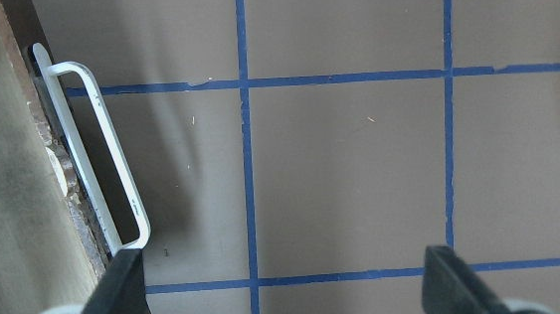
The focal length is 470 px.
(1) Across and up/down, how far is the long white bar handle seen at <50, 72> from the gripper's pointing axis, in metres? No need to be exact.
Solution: left by 0.17, then up by 0.05
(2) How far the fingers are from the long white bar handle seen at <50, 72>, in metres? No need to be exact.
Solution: 0.28
